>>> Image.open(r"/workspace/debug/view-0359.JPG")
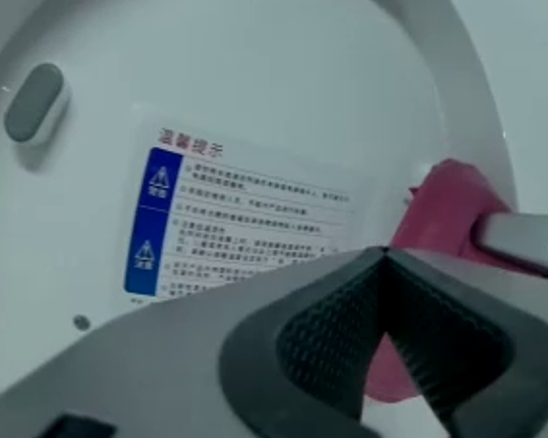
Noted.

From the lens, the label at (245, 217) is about 183 mm away.
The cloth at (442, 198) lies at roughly 172 mm from the camera.
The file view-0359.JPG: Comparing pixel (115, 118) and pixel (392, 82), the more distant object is pixel (392, 82).
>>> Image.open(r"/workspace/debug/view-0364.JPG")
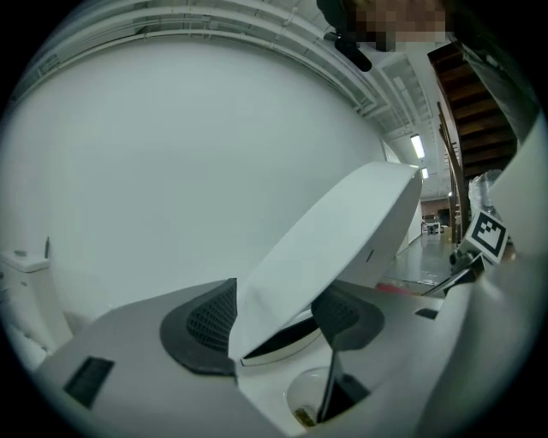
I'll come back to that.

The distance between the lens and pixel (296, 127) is 793 mm.
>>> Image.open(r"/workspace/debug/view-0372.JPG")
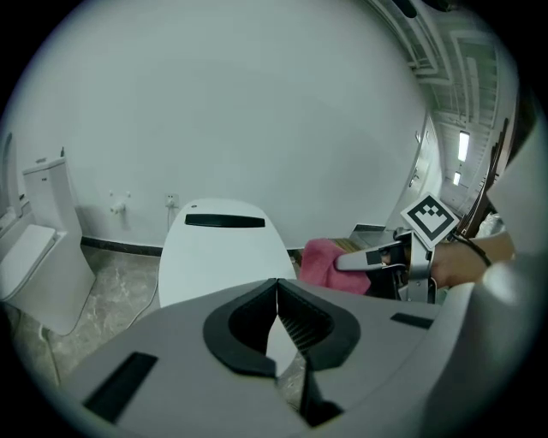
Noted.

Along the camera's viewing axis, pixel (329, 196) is 947 mm out.
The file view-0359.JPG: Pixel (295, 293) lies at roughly 86 mm from the camera.
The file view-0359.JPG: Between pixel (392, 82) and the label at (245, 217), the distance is 144 mm.
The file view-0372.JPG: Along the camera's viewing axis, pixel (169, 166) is 527 mm out.
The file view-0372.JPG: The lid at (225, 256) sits 349 mm from the camera.
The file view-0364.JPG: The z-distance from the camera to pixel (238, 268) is 561 mm.
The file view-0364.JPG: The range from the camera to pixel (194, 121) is 507 mm.
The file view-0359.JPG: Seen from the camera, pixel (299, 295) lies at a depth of 84 mm.
